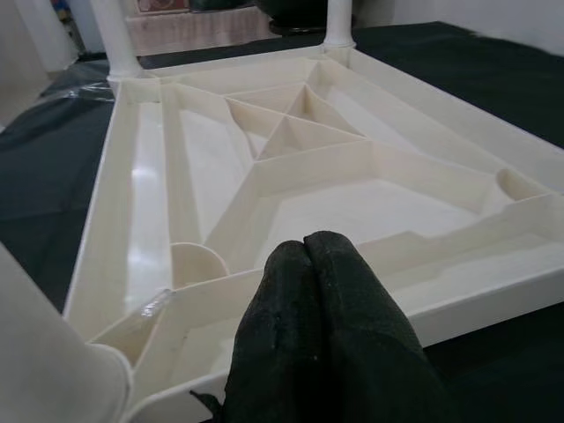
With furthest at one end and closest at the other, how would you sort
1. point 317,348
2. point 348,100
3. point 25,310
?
point 348,100
point 25,310
point 317,348

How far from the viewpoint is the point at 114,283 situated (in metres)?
0.195

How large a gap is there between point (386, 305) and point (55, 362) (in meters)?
0.102

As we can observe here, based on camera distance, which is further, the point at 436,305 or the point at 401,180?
the point at 401,180

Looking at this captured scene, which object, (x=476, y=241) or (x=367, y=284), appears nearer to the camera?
(x=367, y=284)

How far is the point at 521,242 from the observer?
0.197 m

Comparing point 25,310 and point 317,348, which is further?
point 25,310

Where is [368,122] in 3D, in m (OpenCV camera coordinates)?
(0.082, -0.087, 0.347)

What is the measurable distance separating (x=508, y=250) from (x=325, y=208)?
109 mm

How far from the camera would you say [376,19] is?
3.000ft

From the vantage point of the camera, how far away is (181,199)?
0.816 ft

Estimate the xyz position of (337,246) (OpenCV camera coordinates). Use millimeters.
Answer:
(12, 8, 84)

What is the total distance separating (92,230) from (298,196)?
0.131 m

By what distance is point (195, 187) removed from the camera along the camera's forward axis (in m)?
0.269

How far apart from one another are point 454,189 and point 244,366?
0.696 feet

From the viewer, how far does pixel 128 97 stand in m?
0.413

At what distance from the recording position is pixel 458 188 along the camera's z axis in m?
0.230

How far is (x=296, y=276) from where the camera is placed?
74 millimetres

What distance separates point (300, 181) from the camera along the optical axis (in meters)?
0.260

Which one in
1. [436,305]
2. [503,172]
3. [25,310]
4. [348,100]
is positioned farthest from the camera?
[348,100]

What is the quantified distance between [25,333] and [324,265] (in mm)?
88

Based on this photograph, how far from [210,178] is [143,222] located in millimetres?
60

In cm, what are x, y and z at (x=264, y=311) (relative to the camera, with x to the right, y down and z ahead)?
(-0.4, 1.8, 6.6)
